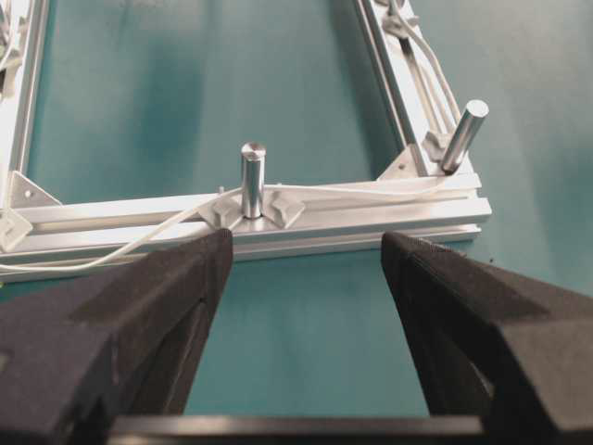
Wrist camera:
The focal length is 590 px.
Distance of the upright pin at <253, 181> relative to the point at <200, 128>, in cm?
11.6 centimeters
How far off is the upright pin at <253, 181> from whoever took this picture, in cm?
30.4 centimeters
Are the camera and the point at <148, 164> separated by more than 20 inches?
no
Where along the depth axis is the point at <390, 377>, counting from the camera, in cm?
31.6 centimeters
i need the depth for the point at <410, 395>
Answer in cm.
31.2 centimeters
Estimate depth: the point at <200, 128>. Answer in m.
0.404 meters
